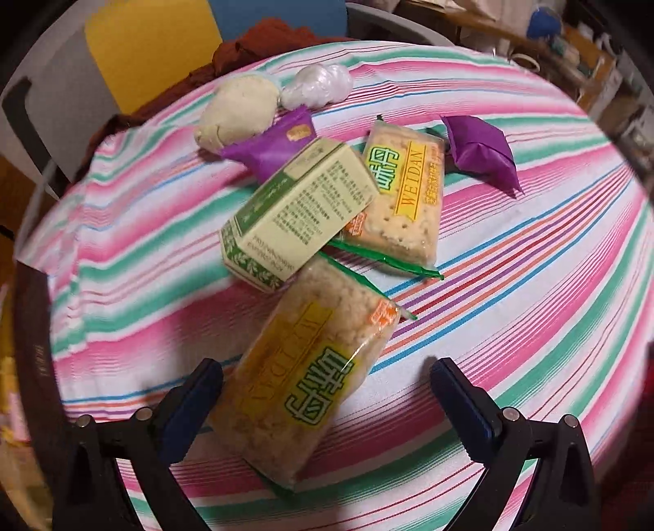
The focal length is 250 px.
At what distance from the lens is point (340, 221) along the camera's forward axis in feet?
0.357

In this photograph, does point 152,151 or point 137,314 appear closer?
point 137,314

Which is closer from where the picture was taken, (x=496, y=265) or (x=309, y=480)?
(x=309, y=480)

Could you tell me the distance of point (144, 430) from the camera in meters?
0.053

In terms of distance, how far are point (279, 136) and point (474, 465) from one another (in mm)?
201

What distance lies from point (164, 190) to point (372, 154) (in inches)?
6.22

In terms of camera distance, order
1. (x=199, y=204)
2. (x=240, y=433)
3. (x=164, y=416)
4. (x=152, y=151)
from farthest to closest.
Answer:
(x=152, y=151) > (x=199, y=204) > (x=240, y=433) > (x=164, y=416)

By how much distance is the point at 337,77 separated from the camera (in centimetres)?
14.8

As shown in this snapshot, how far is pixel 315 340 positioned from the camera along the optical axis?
99 mm

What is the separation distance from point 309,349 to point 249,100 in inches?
6.49

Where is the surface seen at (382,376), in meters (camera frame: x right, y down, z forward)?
(0.026, 0.042, 0.111)

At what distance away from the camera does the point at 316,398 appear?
0.092 metres

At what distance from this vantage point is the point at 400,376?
0.360ft

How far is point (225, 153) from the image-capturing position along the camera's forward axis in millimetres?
118

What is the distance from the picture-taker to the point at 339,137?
0.158 meters

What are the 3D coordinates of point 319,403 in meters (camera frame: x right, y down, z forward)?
(-0.002, 0.046, 0.091)

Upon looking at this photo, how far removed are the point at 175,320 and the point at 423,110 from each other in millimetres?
242

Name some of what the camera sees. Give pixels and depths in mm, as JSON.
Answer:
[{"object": "cracker packet", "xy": [310, 387], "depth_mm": 93}, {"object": "green-and-cream carton", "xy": [294, 213], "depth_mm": 97}, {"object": "white crinkled bag", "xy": [319, 88], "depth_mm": 147}, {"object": "beige pouch", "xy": [237, 110], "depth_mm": 133}, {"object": "striped cloth", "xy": [531, 286], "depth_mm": 115}]
